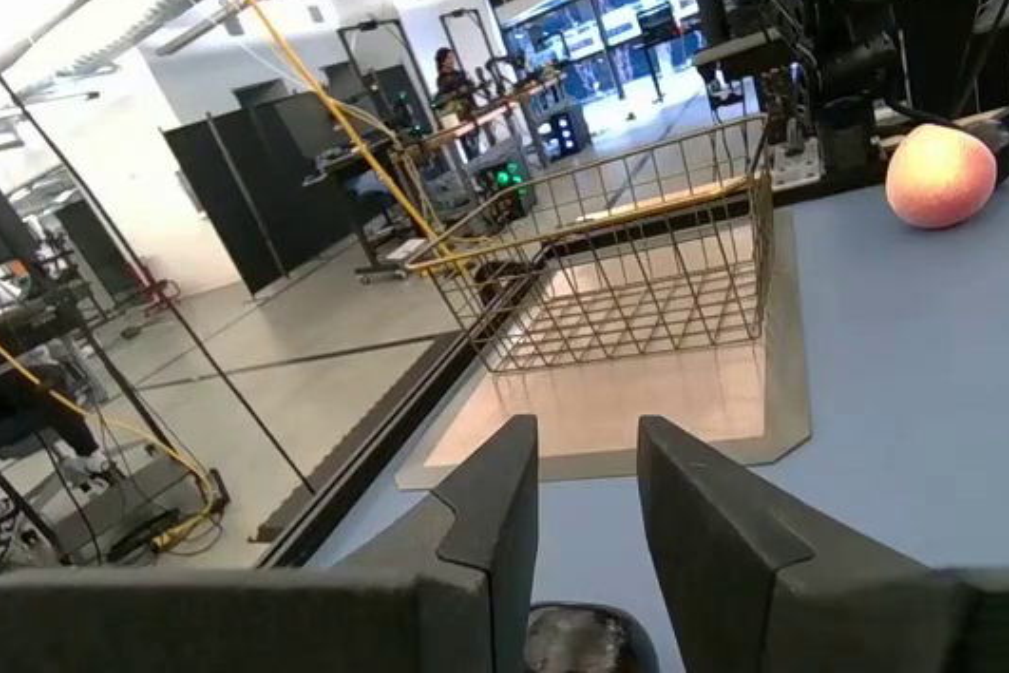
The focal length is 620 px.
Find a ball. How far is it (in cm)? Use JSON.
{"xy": [941, 162], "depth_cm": 47.4}
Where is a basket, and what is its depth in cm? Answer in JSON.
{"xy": [650, 238], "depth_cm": 75.2}
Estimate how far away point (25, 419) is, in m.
2.400
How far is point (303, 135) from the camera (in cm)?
539.7
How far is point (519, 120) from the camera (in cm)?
535.1
